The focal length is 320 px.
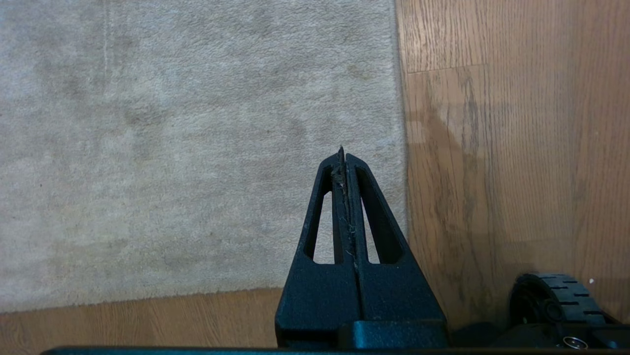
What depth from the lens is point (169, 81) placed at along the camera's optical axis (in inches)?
20.81

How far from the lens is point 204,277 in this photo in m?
0.585

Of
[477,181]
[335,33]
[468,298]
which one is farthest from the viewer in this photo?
[468,298]

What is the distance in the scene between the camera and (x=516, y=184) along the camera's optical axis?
0.534m

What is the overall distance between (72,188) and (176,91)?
265 millimetres

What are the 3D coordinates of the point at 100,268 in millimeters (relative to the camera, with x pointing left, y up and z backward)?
(405, -162, -597)

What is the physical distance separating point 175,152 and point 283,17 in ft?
0.943

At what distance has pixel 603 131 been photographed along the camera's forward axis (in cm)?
51.2

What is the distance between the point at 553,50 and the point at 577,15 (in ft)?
0.191

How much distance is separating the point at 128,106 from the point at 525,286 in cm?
73.8

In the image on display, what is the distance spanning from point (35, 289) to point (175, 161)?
15.33 inches

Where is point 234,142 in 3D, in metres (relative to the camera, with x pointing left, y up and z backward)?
(0.137, 0.068, -0.540)

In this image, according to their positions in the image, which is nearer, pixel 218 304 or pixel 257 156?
pixel 257 156

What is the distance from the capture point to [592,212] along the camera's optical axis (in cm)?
53.5

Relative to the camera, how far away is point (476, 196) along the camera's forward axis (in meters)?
0.542

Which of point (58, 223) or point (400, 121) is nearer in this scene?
point (400, 121)

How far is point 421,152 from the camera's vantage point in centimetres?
53.6

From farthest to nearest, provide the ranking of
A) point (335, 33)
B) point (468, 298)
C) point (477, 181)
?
1. point (468, 298)
2. point (477, 181)
3. point (335, 33)

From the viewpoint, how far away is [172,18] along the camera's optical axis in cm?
51.2

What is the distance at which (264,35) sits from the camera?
509mm

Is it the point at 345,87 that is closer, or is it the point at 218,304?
the point at 345,87

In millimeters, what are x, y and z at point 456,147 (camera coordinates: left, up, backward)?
(-239, 59, -530)

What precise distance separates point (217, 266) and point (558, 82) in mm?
653
